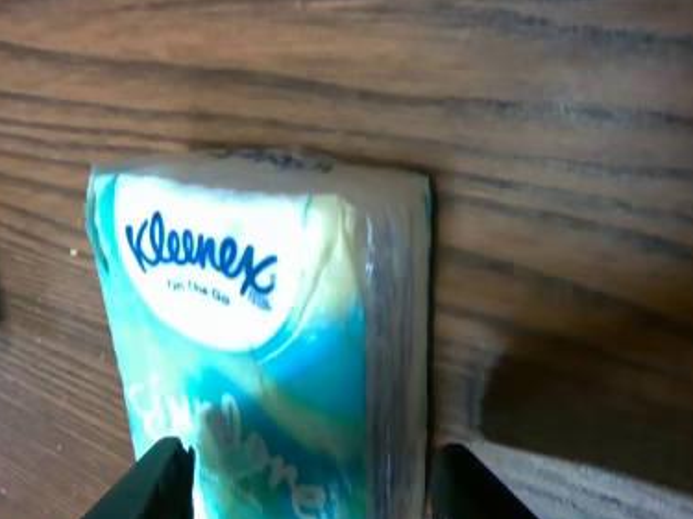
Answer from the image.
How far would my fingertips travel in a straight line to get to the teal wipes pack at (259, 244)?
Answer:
Looks like 0.040 m.
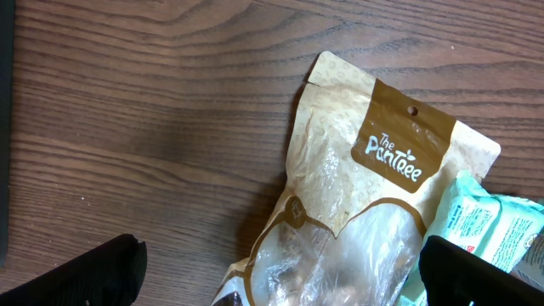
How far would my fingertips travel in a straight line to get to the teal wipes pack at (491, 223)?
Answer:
Looks like 0.171 m.
